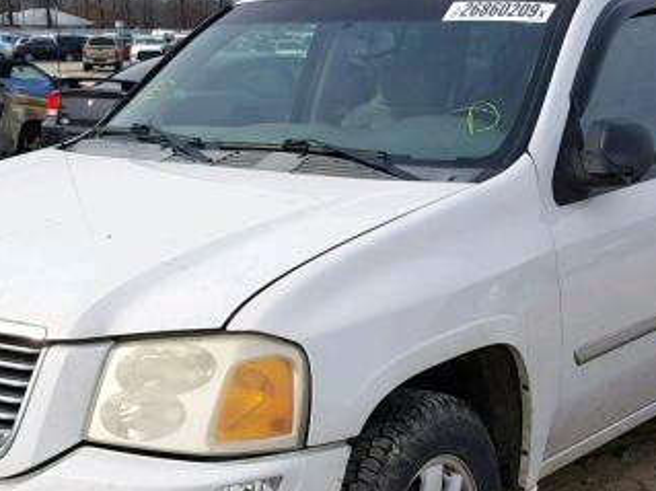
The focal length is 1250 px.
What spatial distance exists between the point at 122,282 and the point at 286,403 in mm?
454

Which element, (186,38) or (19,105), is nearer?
(186,38)

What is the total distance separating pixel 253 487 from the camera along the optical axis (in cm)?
254

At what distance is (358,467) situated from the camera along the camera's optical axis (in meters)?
2.79

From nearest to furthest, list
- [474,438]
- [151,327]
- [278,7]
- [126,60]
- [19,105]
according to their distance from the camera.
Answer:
[151,327], [474,438], [278,7], [19,105], [126,60]

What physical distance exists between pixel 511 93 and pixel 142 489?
5.78 feet

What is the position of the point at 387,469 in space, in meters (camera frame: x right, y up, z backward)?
(0.13, -0.50, -2.79)

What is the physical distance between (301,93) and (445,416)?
1421 mm

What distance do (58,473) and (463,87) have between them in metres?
1.83

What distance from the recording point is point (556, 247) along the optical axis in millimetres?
3448

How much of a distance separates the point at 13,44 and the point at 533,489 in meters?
50.6

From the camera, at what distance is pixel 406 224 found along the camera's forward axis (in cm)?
303

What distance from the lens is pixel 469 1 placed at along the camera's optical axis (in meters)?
4.05

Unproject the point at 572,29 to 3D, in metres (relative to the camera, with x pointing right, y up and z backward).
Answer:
(0.73, 0.64, -3.82)

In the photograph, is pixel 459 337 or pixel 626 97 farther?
pixel 626 97

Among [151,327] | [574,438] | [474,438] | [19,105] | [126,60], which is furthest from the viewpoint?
[126,60]

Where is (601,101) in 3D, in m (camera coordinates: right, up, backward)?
(0.82, 0.43, -3.85)

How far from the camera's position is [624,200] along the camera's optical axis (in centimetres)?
378

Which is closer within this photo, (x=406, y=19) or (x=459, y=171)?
(x=459, y=171)

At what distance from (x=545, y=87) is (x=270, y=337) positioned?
144 centimetres

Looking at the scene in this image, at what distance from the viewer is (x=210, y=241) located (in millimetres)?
2924

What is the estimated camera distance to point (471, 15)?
3.98 metres

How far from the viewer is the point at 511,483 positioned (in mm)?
3513
